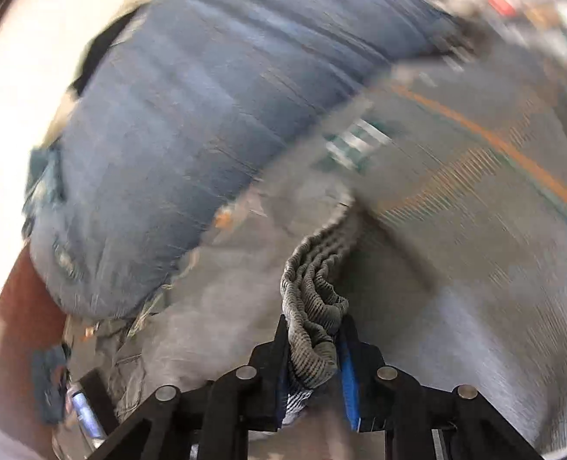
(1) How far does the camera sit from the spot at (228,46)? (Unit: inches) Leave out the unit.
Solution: 13.3
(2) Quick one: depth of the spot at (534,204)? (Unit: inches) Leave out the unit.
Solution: 4.2
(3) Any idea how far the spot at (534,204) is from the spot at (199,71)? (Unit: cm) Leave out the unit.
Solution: 45.1
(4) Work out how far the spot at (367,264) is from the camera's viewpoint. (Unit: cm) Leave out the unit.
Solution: 17.8
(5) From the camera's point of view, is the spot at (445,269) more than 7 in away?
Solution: No.
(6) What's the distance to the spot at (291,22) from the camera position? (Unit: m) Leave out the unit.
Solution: 0.317
